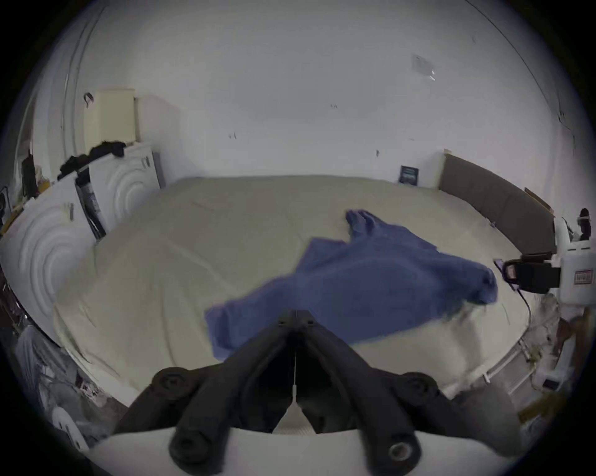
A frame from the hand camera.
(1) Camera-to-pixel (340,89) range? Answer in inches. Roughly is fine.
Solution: 32
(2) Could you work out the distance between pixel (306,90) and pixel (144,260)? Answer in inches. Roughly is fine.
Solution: 46
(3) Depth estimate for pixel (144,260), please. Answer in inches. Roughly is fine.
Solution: 14
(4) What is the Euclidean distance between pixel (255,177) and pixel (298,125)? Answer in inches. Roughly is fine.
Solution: 17
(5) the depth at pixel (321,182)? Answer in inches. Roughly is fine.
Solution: 36
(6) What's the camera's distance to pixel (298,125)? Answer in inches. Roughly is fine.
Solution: 37
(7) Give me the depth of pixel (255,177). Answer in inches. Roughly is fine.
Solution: 40
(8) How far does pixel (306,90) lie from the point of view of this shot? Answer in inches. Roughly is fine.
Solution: 32
